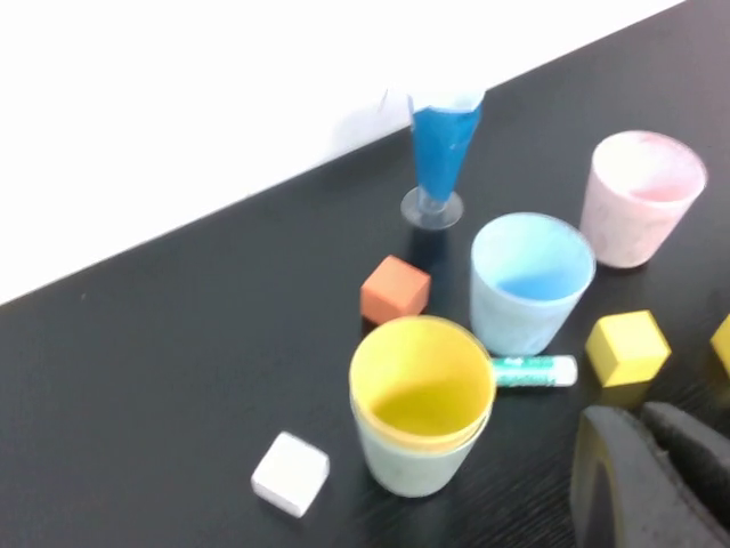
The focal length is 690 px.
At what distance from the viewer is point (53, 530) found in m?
0.439

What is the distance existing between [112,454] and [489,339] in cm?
27.3

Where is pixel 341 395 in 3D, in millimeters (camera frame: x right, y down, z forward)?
(-19, 83, 504)

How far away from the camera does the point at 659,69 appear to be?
79.2 cm

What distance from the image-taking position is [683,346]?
1.758 ft

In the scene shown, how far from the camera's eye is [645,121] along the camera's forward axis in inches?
28.63

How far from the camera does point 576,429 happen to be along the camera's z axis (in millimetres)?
487

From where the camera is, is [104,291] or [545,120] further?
[545,120]

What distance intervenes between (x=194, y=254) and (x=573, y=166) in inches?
14.52

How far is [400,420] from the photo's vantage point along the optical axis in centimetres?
45.6

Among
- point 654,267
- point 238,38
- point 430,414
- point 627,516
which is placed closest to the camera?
point 627,516

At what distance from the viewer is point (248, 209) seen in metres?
0.634

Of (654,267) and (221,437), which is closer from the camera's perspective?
(221,437)

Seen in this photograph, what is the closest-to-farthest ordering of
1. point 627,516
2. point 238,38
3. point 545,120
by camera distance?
point 627,516 < point 238,38 < point 545,120

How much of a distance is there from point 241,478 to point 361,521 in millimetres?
85

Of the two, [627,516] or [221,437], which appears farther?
[221,437]

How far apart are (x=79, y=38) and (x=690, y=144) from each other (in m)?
0.569

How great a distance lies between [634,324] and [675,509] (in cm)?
44.6

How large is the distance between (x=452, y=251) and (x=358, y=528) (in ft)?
0.838

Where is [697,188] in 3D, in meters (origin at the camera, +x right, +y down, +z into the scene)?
(0.247, -0.069, 0.524)

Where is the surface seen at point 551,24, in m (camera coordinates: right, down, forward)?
(0.200, -0.278, 0.759)

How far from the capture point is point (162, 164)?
22.22 inches

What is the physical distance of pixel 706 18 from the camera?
0.869 m
